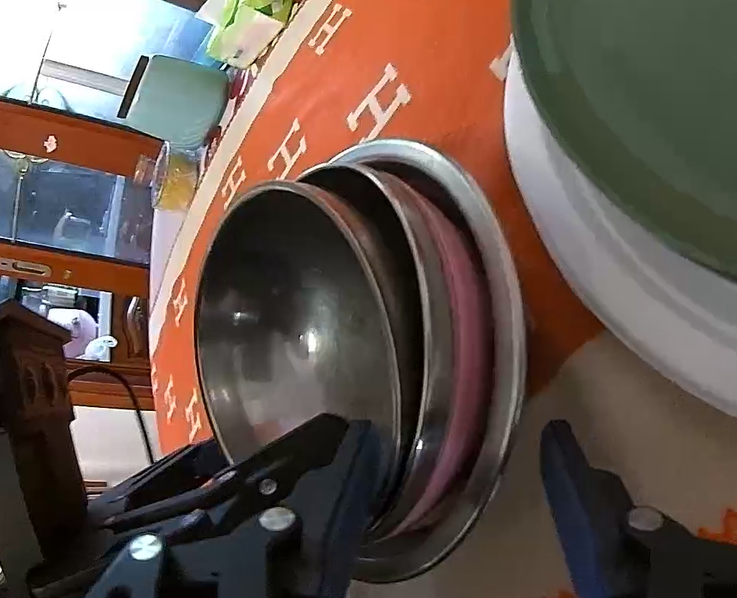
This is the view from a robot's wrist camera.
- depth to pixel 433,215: 11.5 centimeters
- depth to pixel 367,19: 29.6 centimeters
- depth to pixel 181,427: 48.7 centimeters
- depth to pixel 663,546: 5.9 centimeters
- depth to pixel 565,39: 11.0 centimeters
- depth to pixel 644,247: 10.4 centimeters
